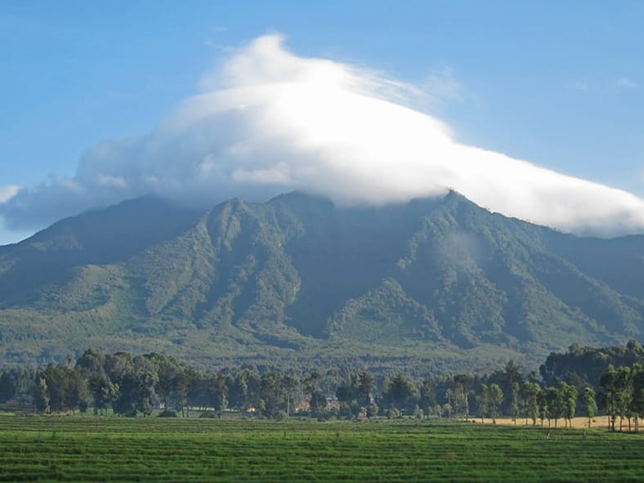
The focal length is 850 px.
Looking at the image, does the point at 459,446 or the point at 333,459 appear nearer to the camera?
the point at 333,459

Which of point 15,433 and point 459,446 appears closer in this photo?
point 459,446

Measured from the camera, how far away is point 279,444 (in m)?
65.7

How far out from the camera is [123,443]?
66510 mm

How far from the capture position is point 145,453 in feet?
189

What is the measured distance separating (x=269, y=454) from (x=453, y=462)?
494 inches

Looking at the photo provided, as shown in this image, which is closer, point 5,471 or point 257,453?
point 5,471

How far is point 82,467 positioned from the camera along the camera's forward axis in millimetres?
47491

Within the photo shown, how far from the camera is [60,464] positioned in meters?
49.1

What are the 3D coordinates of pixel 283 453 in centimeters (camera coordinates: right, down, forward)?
(-254, 1428, 5718)

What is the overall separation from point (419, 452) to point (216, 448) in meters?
14.7

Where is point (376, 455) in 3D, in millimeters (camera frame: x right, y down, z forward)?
(3631, 14286, 56461)

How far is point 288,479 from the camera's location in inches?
1686

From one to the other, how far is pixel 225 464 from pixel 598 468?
2198 centimetres

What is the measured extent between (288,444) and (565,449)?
21.6 meters

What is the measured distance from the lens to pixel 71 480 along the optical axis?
1695 inches

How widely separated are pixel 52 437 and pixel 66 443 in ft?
18.4

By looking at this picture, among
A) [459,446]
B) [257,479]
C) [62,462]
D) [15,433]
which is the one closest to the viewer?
[257,479]

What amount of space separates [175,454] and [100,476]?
12916 mm

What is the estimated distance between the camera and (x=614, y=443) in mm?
73449

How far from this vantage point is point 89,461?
169ft

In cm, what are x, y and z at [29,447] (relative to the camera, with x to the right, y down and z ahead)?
(-2008, 1419, 5950)

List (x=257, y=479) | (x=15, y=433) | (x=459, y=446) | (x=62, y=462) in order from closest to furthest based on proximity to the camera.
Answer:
(x=257, y=479), (x=62, y=462), (x=459, y=446), (x=15, y=433)
